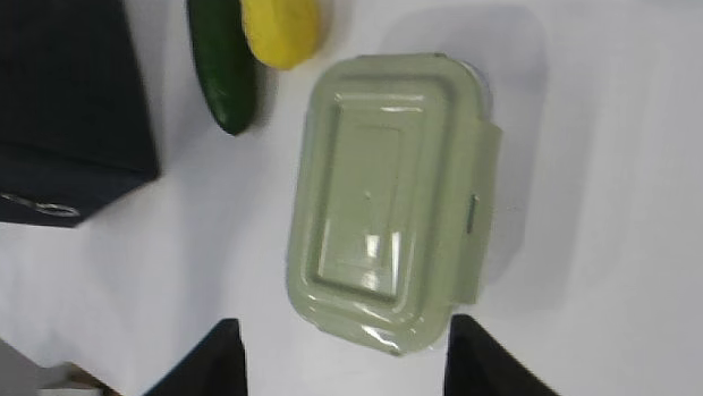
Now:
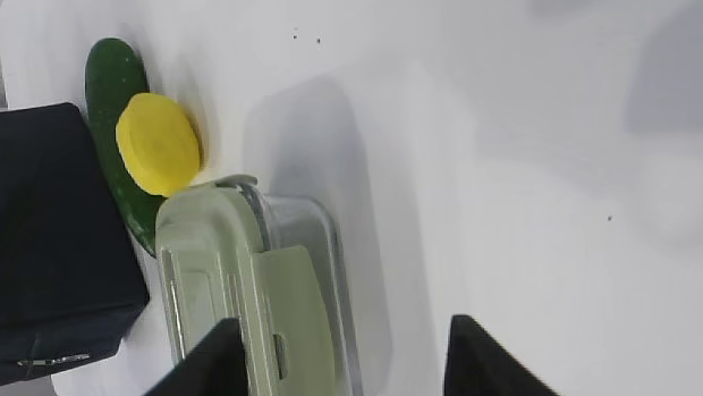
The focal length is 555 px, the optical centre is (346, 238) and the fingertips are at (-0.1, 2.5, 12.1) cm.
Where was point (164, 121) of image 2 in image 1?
out of view
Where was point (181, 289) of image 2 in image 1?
[342, 144]
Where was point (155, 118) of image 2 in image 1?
out of view
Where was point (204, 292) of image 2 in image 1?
[387, 146]
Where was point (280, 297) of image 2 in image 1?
[486, 164]
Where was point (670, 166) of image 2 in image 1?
out of view
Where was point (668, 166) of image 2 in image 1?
out of view
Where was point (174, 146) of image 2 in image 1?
[306, 19]
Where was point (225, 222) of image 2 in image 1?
[453, 86]
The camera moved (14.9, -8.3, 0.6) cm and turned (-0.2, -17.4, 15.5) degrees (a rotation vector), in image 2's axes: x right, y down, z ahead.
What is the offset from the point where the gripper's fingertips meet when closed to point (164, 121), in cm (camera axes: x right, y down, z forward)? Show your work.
In image 1: out of view, so can't triangulate
Depth: about 34.3 cm
Right of the camera: about -11.1 cm
Down from the camera: about -7.2 cm
From the fingertips = (right, down, depth) - fingertips = (-11.1, -7.2, 34.3) - (-0.1, 2.5, 12.1) = (-11.0, -9.7, 22.2) cm
Between the fingers? no
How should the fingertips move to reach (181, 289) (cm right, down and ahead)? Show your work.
In image 1: (342, 144)
Lens distortion: small
With the camera's turn undone = (342, 144) rotated by (0.2, 17.4, -15.5) degrees = (486, 120)
Shift in x = 486 - 181 = 305 px
Pixels from centre = 486 - 346 = 140 px
Depth = (focal length * move right - pixels from centre * move ahead) / shift = (555 * 14.9 - 140 * 0.6) / 305 = (8269.5 - 84) / 305 = 8185.5 / 305 = 26.8 cm
Right of the camera = (x - centre x) * depth / focal length = (181 - 346) * 26.8 / 555 = -8.0 cm
Down from the camera = (y - centre y) * depth / focal length = (289 - 238) * 26.8 / 555 = 2.5 cm
From the fingertips = (right, down, depth) - fingertips = (-8.0, 2.5, 26.8) - (-0.1, 2.5, 12.1) = (-7.9, 0.0, 14.7) cm
Between the fingers? no
